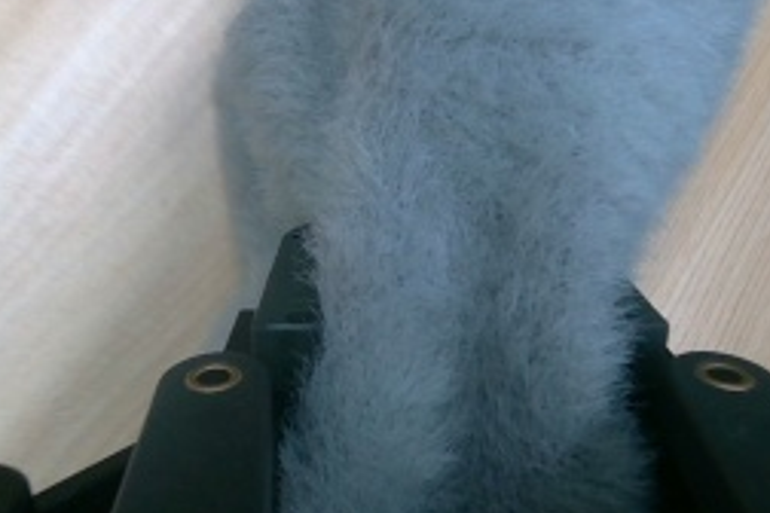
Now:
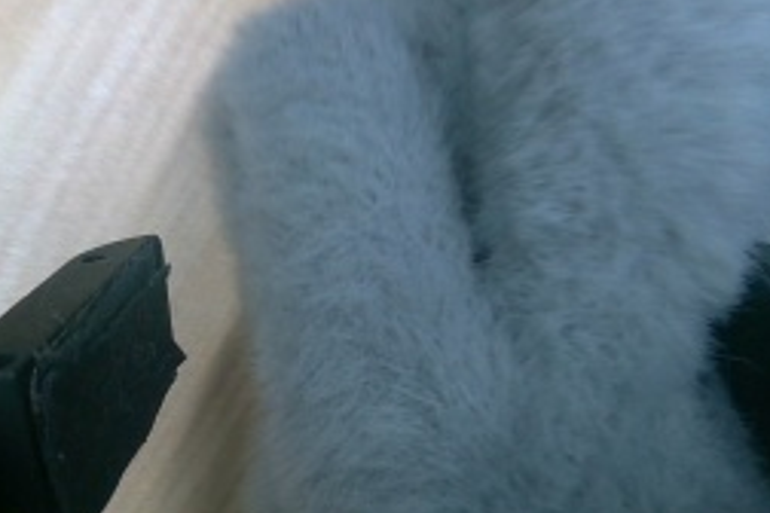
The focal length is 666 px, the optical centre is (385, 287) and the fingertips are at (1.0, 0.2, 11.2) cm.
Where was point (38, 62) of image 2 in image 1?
[128, 0]
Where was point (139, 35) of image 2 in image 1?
out of view
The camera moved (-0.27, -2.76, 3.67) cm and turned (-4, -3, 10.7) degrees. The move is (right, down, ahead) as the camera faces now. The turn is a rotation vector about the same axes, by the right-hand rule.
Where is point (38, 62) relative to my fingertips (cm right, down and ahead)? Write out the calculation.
Match in image 1: (128, 0)
Lens distortion: small
Without the rotation = (128, 0) rotated by (4, 3, -10.7) degrees = (107, 1)
Parallax in x = 107 - 38 = 69 px
Pixels from centre = 107 - 385 = -278 px
Depth = (focal length * move right - pixels from centre * move ahead) / parallax = (666 * (-0.27) - (-278) * 3.67) / 69 = (-179.82 - (-1020.26)) / 69 = 840.44 / 69 = 12.2 cm
Right of the camera = (x - centre x) * depth / focal length = (38 - 385) * 12.2 / 666 = -6.4 cm
Down from the camera = (y - centre y) * depth / focal length = (62 - 287) * 12.2 / 666 = -4.1 cm
Offset = (right, down, depth) - fingertips = (-6.4, -4.1, 12.2) - (1.0, 0.2, 11.2) = (-7.4, -4.3, 1.0) cm
Between the fingers? no
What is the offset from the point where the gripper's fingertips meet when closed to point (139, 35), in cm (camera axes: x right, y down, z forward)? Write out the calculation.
Match in image 1: out of view, so can't triangulate
Estimated depth ≈ 12.7 cm
Right of the camera = (x - centre x) * depth / focal length = (139 - 385) * 12.7 / 666 = -4.7 cm
Down from the camera = (y - centre y) * depth / focal length = (35 - 287) * 12.7 / 666 = -4.8 cm
Offset = (right, down, depth) - fingertips = (-4.7, -4.8, 12.7) - (1.0, 0.2, 11.2) = (-5.7, -5.0, 1.5) cm
Between the fingers? no
